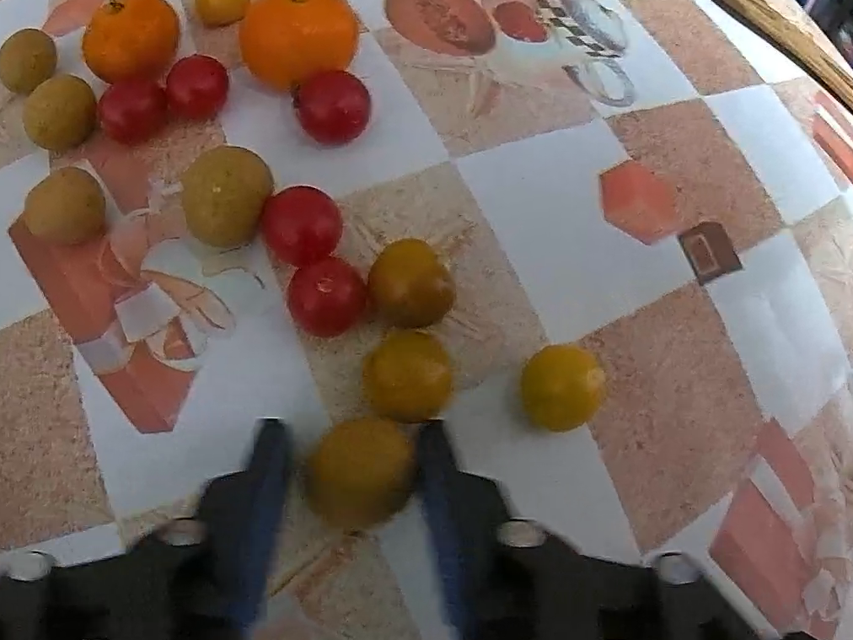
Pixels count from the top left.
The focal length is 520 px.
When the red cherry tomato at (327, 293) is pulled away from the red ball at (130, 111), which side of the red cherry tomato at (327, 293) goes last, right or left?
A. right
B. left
B. left

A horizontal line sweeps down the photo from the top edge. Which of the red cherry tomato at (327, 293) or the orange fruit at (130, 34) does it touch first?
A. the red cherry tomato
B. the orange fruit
B. the orange fruit

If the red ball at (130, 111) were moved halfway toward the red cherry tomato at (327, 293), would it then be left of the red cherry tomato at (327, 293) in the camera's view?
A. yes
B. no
A. yes

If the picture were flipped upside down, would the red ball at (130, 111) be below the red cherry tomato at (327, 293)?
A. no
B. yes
B. yes

